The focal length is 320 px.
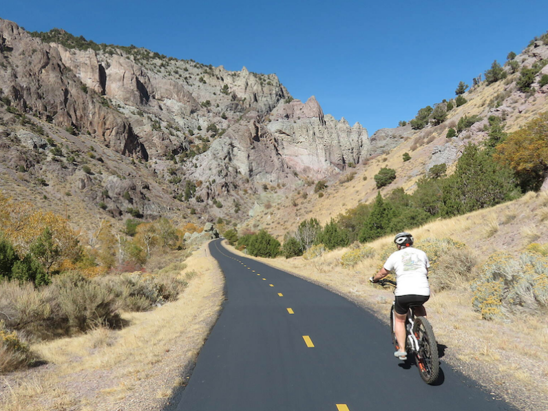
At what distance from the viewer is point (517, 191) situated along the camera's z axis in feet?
75.9

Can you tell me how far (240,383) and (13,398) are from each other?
3.21m

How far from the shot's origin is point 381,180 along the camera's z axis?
52.7 metres

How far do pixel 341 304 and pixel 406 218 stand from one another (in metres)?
22.1

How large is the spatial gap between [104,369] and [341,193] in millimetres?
57341

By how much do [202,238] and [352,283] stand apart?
62900 mm

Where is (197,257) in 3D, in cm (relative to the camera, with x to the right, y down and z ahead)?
(-988, 665, 4096)

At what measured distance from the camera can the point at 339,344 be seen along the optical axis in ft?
21.1

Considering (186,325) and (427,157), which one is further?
(427,157)

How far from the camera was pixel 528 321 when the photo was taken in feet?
25.1

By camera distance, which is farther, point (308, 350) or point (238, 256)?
point (238, 256)

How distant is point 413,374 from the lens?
5045 mm

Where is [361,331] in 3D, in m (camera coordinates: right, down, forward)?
(1.88, 2.78, 7.34)

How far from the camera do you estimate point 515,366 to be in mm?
5275

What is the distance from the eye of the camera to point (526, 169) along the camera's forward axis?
72.9 ft

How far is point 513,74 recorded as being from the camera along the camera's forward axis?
6115 centimetres

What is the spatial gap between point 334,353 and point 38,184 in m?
73.2

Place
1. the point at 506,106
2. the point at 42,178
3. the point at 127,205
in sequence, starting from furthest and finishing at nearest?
the point at 127,205
the point at 42,178
the point at 506,106

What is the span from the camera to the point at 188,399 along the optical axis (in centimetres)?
425

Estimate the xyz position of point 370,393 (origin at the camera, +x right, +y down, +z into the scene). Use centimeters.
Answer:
(123, 244, 434)

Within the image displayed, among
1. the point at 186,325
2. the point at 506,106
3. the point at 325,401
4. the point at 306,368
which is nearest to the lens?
the point at 325,401

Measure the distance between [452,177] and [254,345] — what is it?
26.1 meters

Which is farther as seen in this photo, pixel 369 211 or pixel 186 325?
pixel 369 211
